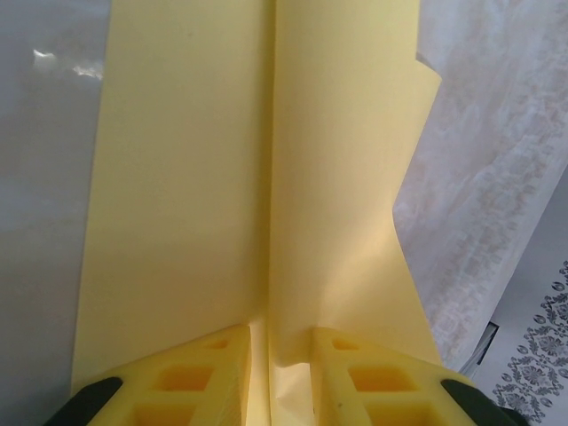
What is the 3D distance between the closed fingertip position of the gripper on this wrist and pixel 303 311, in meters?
0.01

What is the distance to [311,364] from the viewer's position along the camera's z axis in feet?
0.31

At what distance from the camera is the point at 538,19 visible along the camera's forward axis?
0.15m

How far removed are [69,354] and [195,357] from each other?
0.02m

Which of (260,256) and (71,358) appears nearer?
(71,358)

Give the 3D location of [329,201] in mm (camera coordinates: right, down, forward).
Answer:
(14, -4, 92)

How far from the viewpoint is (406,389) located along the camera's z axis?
6.6 centimetres

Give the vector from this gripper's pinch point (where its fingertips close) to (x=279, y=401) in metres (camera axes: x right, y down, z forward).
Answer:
(-0.001, 0.020, 0.008)

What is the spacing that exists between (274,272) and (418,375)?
4.1 centimetres

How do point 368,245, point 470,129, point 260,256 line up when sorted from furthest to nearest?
point 470,129 > point 368,245 > point 260,256

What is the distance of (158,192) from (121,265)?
15 mm

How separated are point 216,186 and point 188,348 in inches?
1.42

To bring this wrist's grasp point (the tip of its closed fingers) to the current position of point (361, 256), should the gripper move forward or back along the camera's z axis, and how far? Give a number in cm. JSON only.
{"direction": "forward", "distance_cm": 2.2}

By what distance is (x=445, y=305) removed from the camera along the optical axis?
0.24 meters

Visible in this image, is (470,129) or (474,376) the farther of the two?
(474,376)

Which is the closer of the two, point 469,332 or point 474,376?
point 469,332

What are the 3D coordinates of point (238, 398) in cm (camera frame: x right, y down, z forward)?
(-0.8, 3.8, 7.3)

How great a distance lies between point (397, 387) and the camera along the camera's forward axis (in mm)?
70

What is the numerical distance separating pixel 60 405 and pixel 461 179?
0.547ft

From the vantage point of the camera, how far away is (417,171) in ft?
0.41

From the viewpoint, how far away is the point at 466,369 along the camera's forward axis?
502mm

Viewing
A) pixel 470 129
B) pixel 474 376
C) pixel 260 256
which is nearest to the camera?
pixel 260 256

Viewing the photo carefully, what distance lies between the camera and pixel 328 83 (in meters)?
0.08

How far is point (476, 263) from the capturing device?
25.7 centimetres

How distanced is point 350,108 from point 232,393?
68mm

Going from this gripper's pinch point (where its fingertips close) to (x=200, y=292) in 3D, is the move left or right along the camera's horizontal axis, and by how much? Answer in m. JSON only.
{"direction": "left", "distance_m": 0.018}

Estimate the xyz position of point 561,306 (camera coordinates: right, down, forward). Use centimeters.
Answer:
(41.0, 13.1, 50.0)
